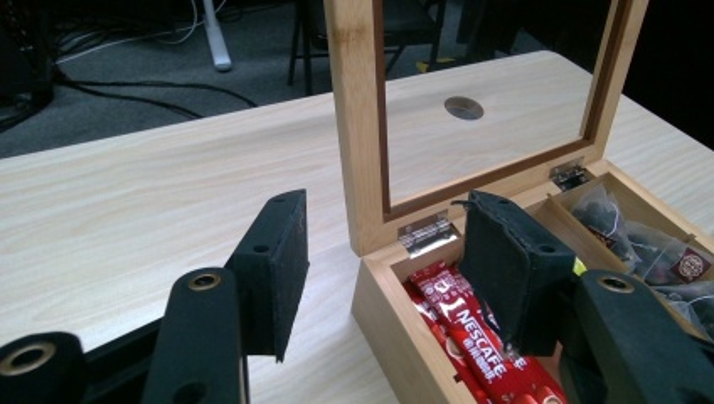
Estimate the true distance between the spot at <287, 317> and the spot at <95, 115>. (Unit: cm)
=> Looks like 157.5 centimetres.
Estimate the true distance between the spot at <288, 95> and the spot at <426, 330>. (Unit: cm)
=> Looks like 144.8 centimetres.
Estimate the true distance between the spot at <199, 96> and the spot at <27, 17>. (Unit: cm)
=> Looks like 74.5 centimetres.
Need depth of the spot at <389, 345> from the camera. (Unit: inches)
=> 8.5 inches, roughly.
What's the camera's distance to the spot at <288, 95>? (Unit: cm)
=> It's 150.6 centimetres away.
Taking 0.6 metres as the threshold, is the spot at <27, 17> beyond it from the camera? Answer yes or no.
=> yes
